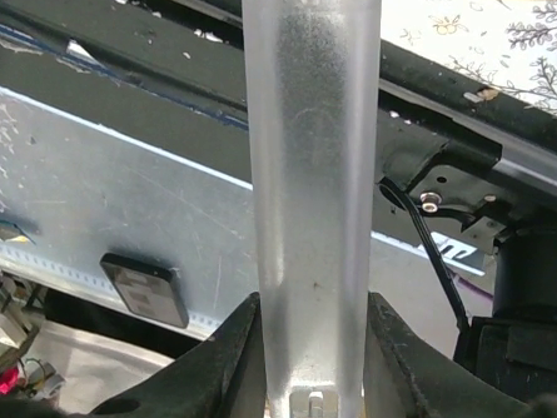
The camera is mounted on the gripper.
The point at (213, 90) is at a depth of 329 millimeters.
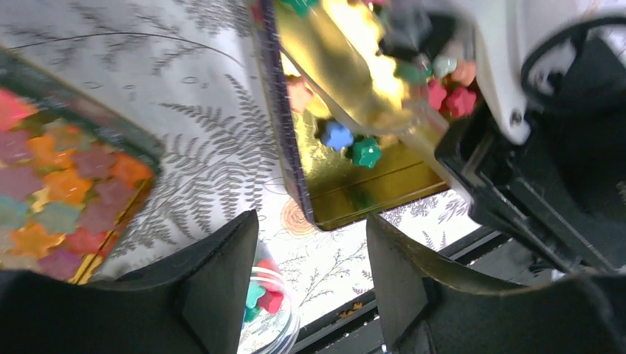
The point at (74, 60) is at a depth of 169 millimeters.
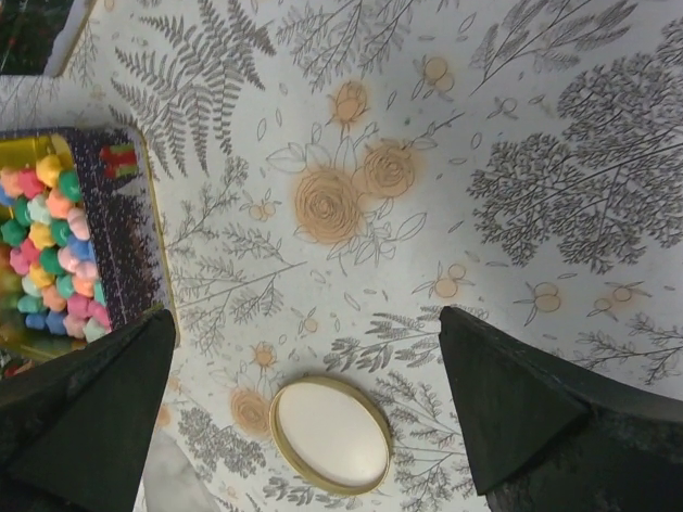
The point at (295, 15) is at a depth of 236 millimeters.
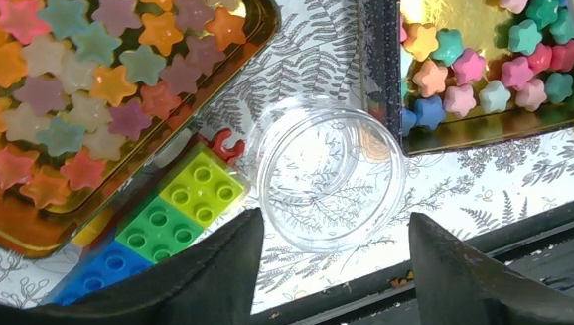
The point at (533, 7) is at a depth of 271 millimeters.
